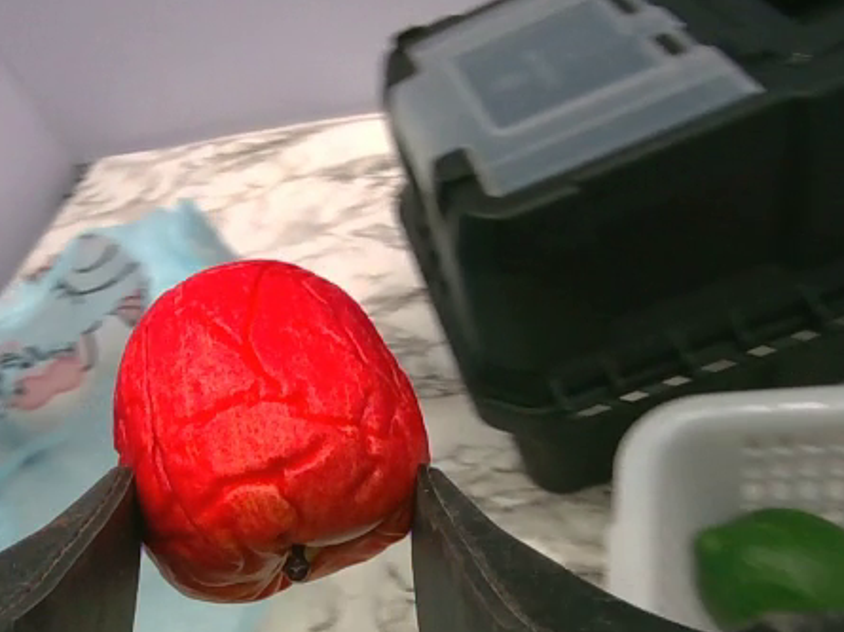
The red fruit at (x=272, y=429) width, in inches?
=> 2.2 inches
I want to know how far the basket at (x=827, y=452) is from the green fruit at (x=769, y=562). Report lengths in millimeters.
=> 55 millimeters
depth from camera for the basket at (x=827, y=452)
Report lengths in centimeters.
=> 30.6 centimeters
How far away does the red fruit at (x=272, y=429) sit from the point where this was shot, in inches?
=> 5.0 inches
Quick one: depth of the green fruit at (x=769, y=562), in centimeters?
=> 29.4 centimeters
